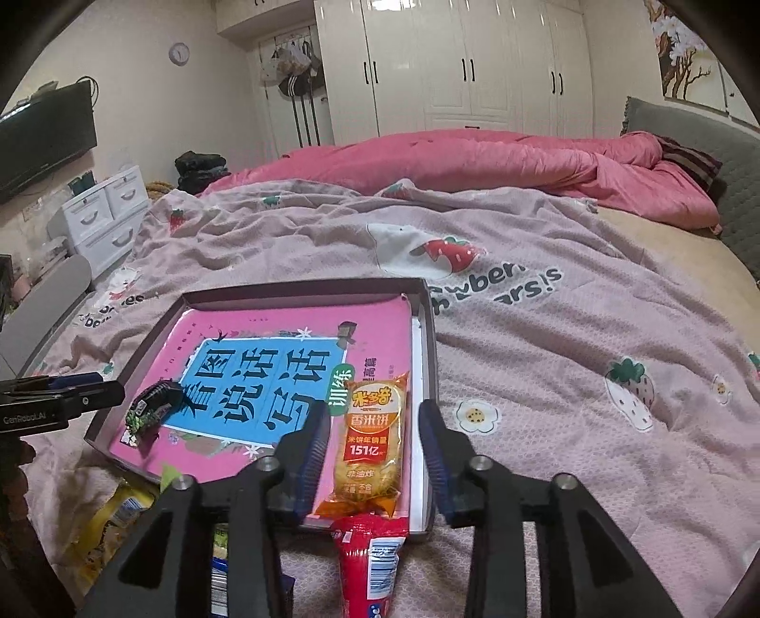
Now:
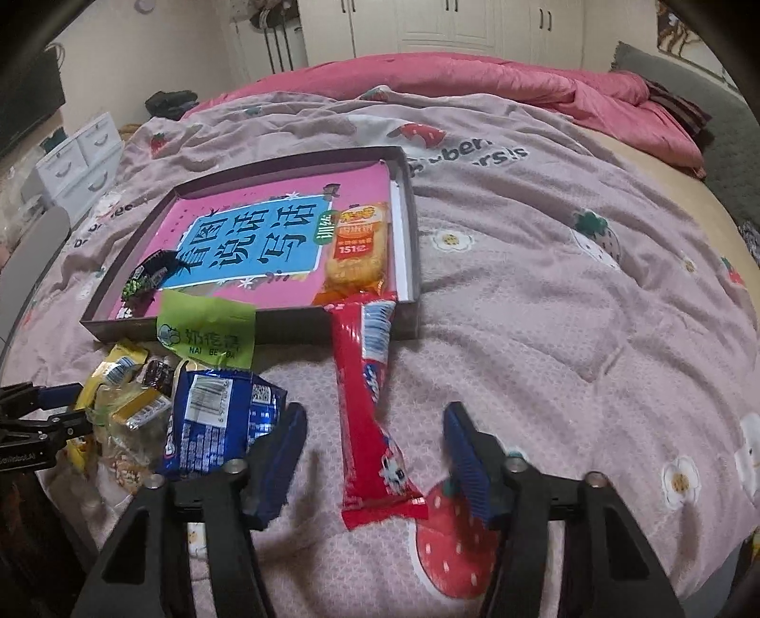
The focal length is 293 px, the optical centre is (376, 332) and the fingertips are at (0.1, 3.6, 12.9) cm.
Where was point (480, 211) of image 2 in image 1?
[511, 368]
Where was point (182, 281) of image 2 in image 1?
[186, 424]
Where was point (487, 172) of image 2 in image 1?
[520, 315]
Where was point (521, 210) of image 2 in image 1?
[555, 366]
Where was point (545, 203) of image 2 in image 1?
[581, 352]
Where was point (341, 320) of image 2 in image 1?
[348, 553]
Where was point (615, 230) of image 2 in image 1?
[652, 373]
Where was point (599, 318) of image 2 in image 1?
[622, 504]
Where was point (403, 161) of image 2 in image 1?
[427, 299]
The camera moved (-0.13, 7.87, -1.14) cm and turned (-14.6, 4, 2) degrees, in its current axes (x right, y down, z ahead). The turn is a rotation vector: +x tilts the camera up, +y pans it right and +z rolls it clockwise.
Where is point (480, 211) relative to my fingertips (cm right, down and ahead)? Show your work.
Same point in image 1: (511, 368)
Lens distortion: too large to triangulate
Depth ≈ 23.6 cm
Right of the camera ≈ 9.4 cm
Down from the camera ≈ -11.0 cm
From the fingertips = (right, down, depth) - fingertips = (9.4, -11.0, 23.6) - (0.1, 3.6, 12.9) = (9.3, -14.6, 10.7) cm
Would closing now pinch that exact spot? no
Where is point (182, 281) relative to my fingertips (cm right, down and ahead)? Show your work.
Same point in image 1: (186, 424)
Lens distortion: too large to triangulate
Depth ≈ 21.7 cm
Right of the camera ≈ -17.4 cm
Down from the camera ≈ -4.6 cm
From the fingertips = (right, down, depth) - fingertips = (-17.4, -4.6, 21.7) - (0.1, 3.6, 12.9) = (-17.5, -8.2, 8.8) cm
Would closing now pinch that exact spot? no
